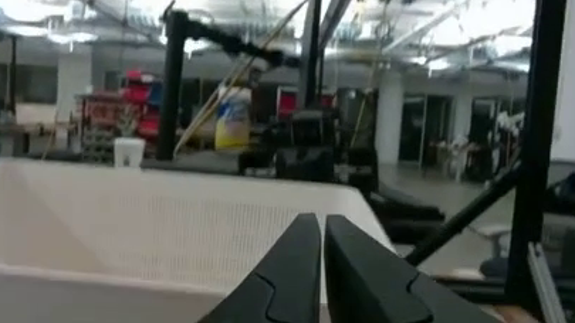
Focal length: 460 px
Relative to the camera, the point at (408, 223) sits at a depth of 1142 millimeters.
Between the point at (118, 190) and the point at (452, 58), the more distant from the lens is the point at (452, 58).
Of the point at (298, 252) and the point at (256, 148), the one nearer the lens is the point at (298, 252).
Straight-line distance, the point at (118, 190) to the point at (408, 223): 836 millimeters.
